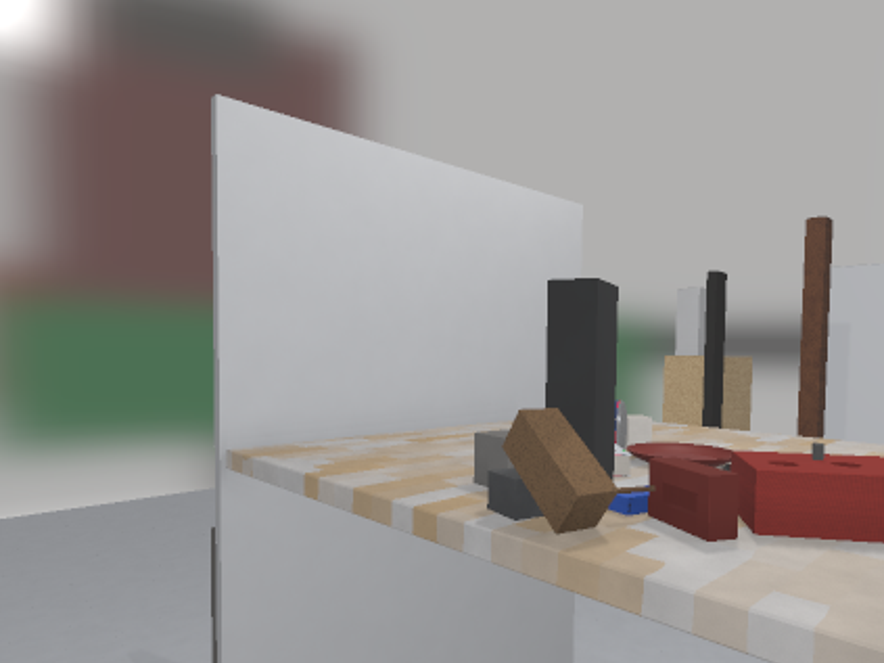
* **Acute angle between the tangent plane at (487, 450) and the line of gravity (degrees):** 0°
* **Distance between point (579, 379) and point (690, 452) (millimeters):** 402 millimetres
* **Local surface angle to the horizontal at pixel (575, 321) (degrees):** 90°
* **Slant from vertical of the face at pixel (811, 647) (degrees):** 0°
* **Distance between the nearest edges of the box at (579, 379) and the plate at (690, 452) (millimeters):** 163 millimetres
